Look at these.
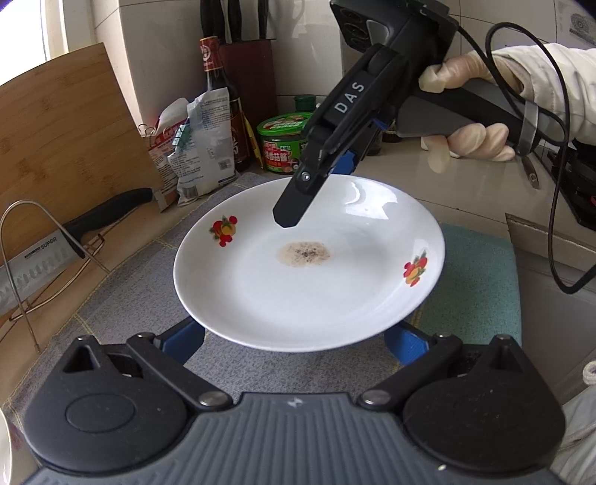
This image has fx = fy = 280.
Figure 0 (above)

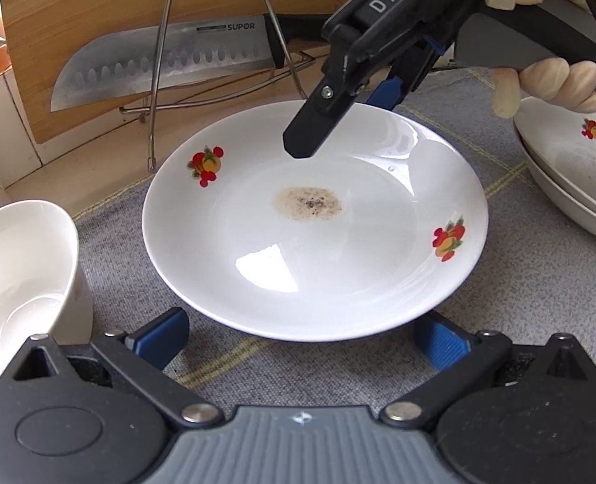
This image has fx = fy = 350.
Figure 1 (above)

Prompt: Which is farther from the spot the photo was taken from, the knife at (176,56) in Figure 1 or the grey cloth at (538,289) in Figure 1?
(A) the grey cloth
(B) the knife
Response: B

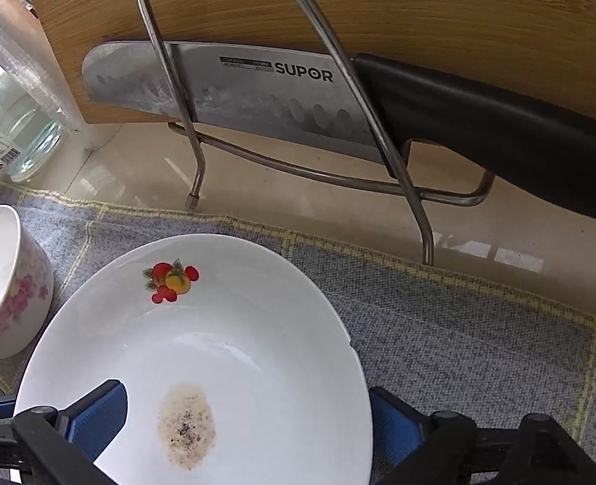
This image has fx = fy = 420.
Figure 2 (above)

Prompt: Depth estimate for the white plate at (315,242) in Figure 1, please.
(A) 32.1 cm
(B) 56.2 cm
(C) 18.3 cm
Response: C

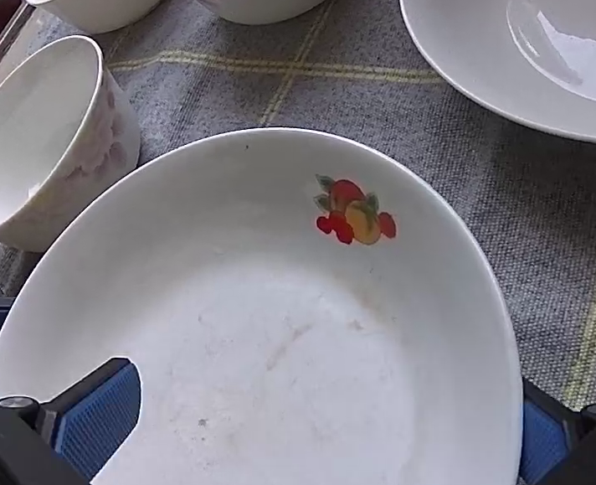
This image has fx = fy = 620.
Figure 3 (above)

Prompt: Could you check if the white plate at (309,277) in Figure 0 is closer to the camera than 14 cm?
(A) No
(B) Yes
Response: A

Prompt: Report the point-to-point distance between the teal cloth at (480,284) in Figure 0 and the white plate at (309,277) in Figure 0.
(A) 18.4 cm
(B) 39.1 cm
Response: A

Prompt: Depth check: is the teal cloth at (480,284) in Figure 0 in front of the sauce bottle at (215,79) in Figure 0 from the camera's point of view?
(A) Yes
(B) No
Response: A

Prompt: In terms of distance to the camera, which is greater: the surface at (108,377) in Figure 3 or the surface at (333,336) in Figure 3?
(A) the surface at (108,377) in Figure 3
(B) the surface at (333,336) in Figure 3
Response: B

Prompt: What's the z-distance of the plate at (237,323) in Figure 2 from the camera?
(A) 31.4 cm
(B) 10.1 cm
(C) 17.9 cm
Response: C

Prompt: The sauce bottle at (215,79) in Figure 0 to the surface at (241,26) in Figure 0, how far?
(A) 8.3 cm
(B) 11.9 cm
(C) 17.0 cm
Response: C

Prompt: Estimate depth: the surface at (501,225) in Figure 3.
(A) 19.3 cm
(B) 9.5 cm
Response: A

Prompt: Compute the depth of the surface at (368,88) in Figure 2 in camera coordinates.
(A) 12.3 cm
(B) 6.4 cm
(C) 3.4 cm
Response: A

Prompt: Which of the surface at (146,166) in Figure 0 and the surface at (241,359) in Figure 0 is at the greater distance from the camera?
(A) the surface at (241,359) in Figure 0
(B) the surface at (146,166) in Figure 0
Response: B

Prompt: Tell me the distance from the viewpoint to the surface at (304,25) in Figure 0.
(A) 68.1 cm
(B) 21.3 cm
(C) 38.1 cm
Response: C

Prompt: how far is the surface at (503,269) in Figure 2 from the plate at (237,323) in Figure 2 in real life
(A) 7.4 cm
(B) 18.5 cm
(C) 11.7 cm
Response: C

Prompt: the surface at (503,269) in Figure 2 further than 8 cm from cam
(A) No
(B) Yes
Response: B

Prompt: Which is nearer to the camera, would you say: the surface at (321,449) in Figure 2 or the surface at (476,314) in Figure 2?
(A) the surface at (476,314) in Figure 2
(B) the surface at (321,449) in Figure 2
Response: B

